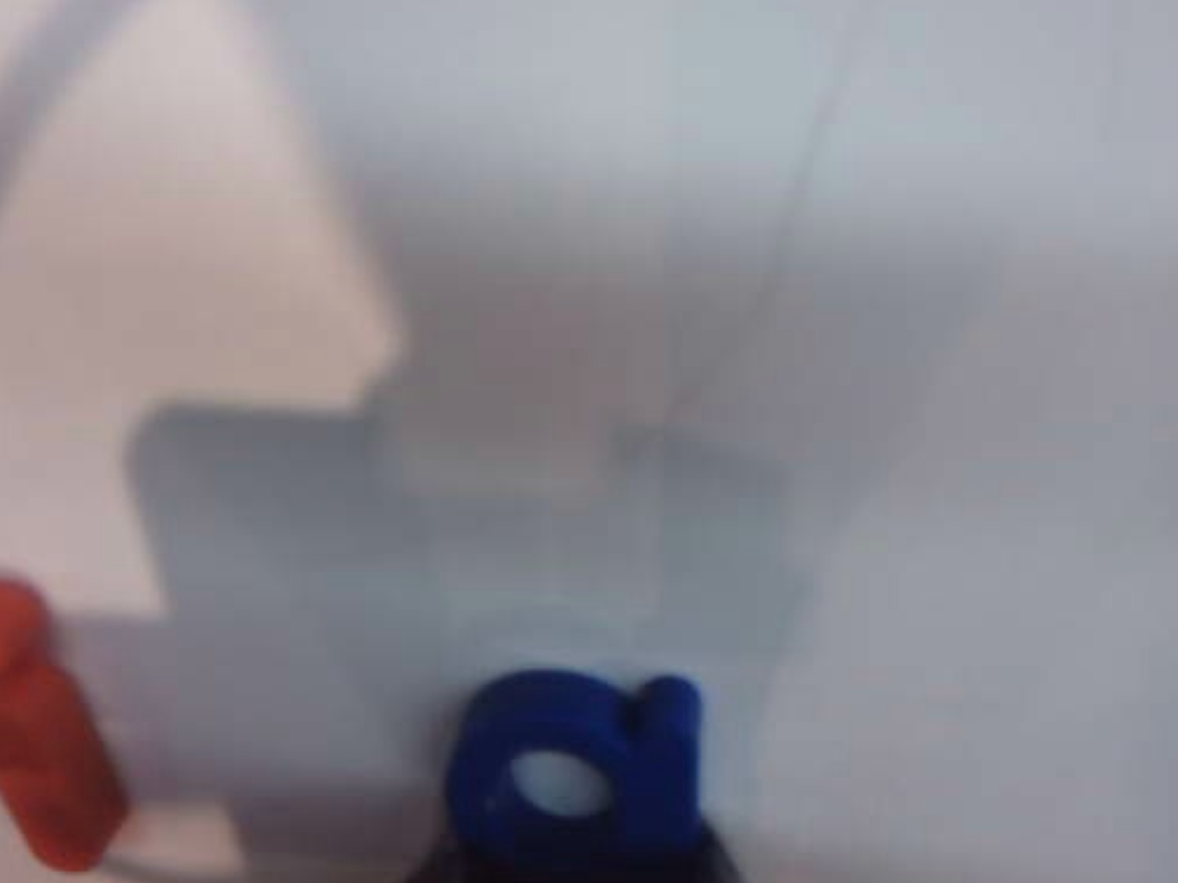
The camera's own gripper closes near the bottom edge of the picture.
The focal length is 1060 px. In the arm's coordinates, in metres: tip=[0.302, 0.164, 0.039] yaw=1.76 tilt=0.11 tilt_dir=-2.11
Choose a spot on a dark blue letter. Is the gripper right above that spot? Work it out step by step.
Dark blue letter: at (576, 804)
Spot straight below the gripper: (577, 851)
Offset right in the picture ≈ -0.001 m
Offset up in the picture ≈ 0.001 m
Picture right, in the arm's axes = (cos(yaw), sin(yaw)) = (cos(1.76), sin(1.76)) = (-0.188, 0.982)
Picture up, in the arm's axes = (-sin(yaw), cos(yaw)) = (-0.982, -0.188)
Move = offset right × picture right + offset up × picture up = -0.001 × (-0.188, 0.982) + 0.001 × (-0.982, -0.188) = (-0.001, -0.001) m
New position = tip + move = (0.302, 0.164) + (-0.001, -0.001) = (0.301, 0.163) m
Distance to move = √((-0.001)² + (-0.001)²) = 0.001 m
Lined up (within 0.02 m)? 0.001 < 0.02, so yes
